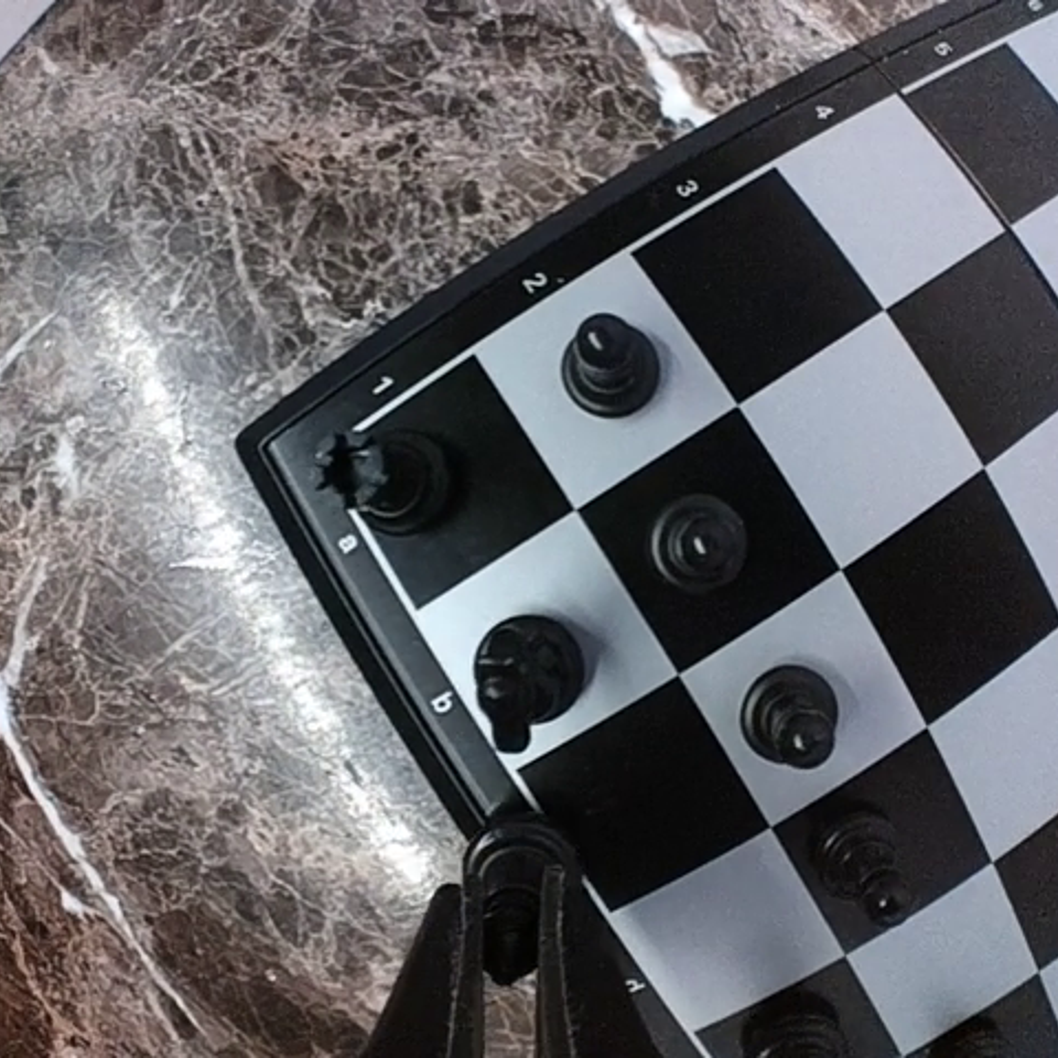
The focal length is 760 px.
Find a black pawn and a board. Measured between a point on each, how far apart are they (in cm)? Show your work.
Black pawn: pixel (611, 362), depth ≈ 11.3 cm
Board: pixel (926, 285), depth ≈ 11.1 cm
Gap in the image plane ≈ 5.8 cm
Depth gap = 11.3 - 11.1 = 0.2 cm
Total distance = sqrt(gap in the image plane^2 + depth gap^2) = sqrt(5.8^2 + 0.2^2) = 5.8 cm
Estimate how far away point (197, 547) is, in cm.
15.2
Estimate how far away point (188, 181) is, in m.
0.154
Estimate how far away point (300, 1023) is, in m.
0.148
